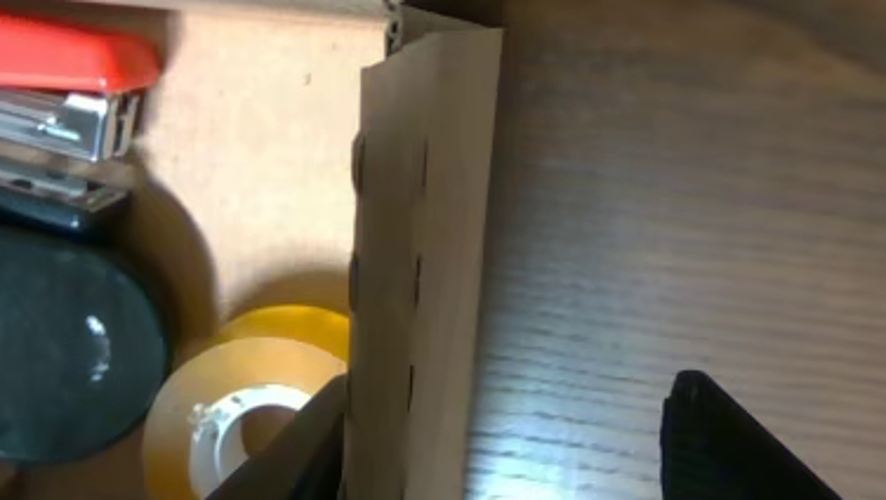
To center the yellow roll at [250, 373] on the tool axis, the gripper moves 2.1 in to the left and 1.2 in down.
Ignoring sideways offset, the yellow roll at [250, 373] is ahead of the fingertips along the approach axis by 1.9 in.
